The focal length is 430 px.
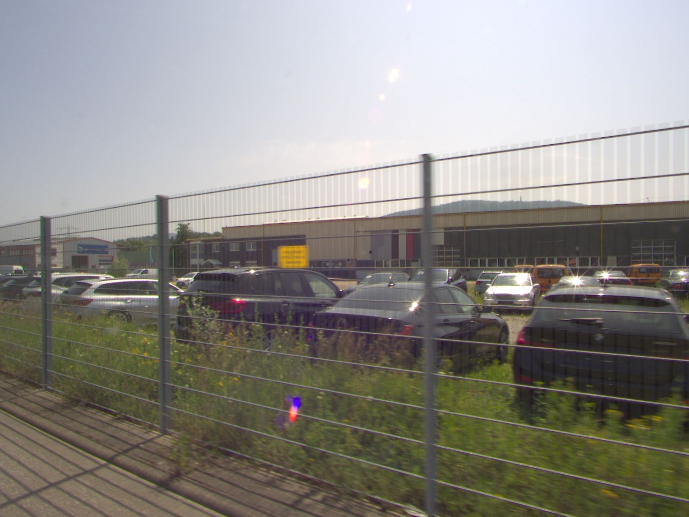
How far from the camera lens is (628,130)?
6.63ft

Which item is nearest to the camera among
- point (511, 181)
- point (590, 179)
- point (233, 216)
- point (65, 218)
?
point (590, 179)

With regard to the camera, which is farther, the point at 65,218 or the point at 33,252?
the point at 33,252

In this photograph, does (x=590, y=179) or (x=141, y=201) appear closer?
(x=590, y=179)

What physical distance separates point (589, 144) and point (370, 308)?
1410 millimetres

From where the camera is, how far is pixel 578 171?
2126 mm

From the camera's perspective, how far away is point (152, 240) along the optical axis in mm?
3787

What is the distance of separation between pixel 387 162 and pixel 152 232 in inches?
92.1

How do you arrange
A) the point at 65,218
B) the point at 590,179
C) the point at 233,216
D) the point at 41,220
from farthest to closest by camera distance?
the point at 41,220, the point at 65,218, the point at 233,216, the point at 590,179

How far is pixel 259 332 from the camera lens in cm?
513

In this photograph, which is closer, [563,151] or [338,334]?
[563,151]

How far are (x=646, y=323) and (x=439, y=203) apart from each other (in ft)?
3.66

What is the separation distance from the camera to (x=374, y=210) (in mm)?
2669

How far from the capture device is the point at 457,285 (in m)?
2.47

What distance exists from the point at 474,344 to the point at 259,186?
21.9 feet

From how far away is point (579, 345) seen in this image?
427 centimetres

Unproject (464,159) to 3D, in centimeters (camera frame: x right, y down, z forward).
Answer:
(63, -50, 228)

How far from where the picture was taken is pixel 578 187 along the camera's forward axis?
82.4 inches

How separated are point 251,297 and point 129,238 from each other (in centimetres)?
171

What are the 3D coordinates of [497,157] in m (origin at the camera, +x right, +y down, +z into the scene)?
(0.79, -0.50, 2.25)

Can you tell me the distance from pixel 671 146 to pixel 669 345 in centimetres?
265

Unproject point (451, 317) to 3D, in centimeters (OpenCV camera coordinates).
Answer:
(61, 32, 243)

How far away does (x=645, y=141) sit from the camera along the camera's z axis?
2020mm
